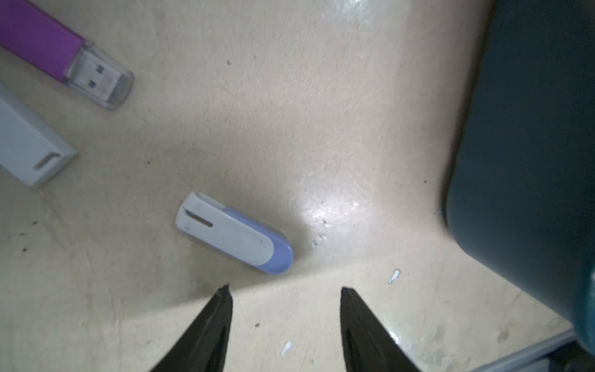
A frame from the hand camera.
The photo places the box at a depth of 8.5 cm.
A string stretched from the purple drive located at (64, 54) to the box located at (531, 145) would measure 18.0 cm.
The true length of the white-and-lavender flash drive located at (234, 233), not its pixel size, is 6.0 cm.
